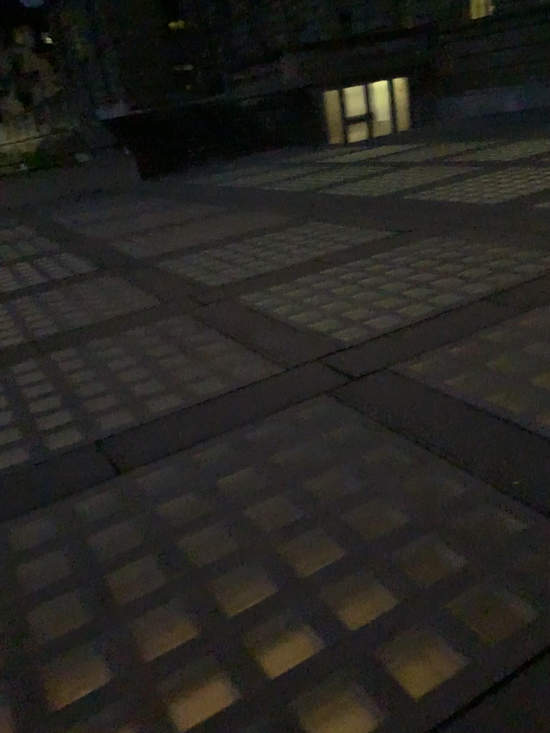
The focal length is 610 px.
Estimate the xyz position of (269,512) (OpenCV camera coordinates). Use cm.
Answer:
(-2, 55, 233)

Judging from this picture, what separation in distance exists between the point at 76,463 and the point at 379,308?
2.32m

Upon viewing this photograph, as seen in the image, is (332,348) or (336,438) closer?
(336,438)

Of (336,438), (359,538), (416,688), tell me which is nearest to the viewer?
(416,688)

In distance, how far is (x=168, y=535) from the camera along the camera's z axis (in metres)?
2.28

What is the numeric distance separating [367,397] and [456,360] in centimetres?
59

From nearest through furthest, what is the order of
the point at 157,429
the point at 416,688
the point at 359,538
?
the point at 416,688
the point at 359,538
the point at 157,429

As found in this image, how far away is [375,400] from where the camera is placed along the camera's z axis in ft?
9.99

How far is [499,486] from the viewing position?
226cm

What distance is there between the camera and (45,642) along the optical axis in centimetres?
190

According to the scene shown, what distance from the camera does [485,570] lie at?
190 cm

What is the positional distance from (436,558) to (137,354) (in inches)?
104

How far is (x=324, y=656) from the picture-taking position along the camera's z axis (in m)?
1.70

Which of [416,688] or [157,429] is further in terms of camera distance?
[157,429]

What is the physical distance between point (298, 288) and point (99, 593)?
326 centimetres

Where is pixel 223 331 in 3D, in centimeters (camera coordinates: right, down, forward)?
(-36, -24, 426)

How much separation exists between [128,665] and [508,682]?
1034mm

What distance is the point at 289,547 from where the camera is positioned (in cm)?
214

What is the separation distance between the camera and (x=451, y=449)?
2533mm

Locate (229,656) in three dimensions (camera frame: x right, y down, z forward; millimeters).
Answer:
(-130, 824, 1753)

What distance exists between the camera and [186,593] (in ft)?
6.62

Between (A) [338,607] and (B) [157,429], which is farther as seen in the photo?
(B) [157,429]

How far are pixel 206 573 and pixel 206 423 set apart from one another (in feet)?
3.52
